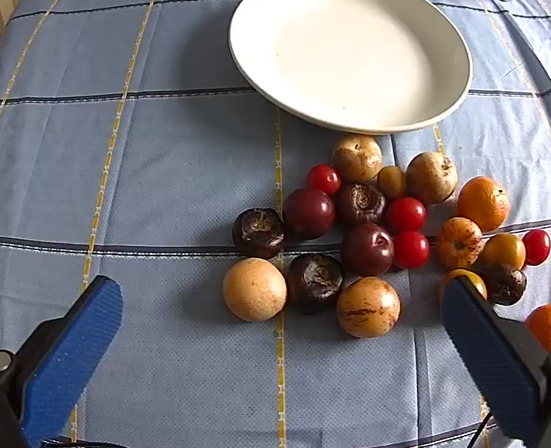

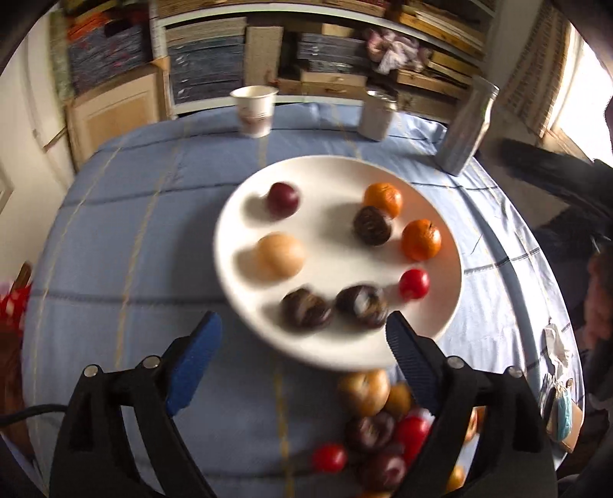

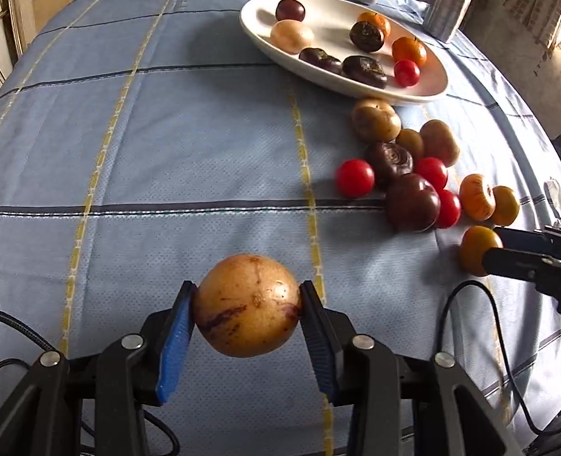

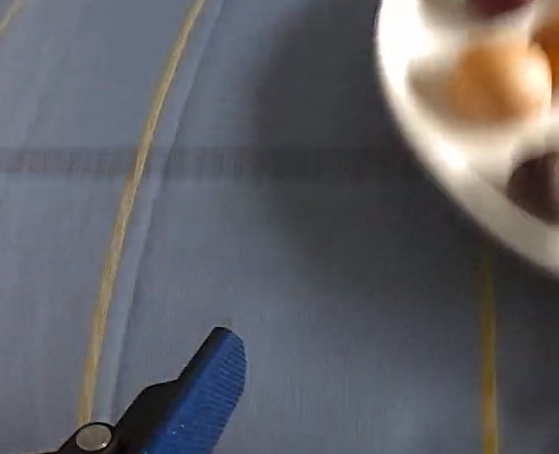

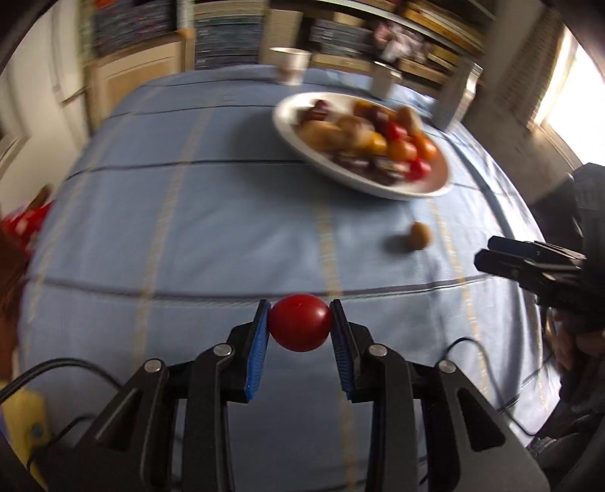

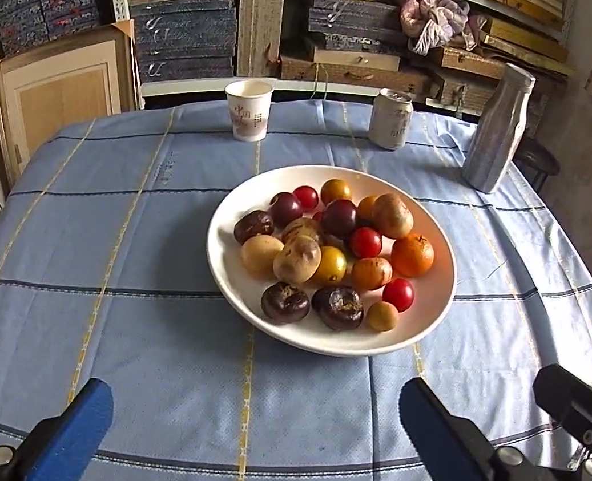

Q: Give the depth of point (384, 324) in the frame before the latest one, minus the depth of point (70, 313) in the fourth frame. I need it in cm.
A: -3.1 centimetres
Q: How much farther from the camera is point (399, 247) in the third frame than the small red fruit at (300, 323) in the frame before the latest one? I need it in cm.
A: 8.7 centimetres
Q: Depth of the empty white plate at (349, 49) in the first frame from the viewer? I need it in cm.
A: 38.3 centimetres
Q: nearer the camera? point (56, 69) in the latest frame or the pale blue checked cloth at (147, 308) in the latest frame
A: the pale blue checked cloth at (147, 308) in the latest frame
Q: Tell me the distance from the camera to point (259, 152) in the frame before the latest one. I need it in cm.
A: 26.7 centimetres
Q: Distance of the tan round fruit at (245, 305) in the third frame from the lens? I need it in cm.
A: 9.8 centimetres
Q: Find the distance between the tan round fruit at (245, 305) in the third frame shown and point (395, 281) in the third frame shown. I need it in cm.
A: 12.1 centimetres
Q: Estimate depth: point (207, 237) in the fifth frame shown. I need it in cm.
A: 19.6 centimetres
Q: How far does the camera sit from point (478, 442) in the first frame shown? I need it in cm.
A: 23.9 centimetres
